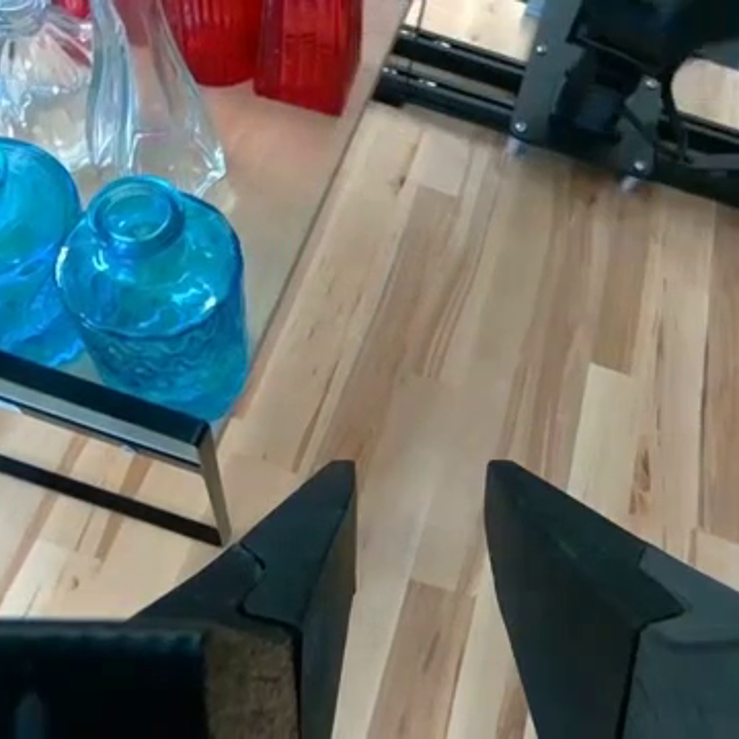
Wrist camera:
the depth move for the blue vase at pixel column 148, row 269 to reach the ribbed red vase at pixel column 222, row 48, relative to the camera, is farther
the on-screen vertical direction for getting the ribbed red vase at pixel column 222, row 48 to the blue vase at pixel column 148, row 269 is down
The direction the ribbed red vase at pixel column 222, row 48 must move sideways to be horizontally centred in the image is right.
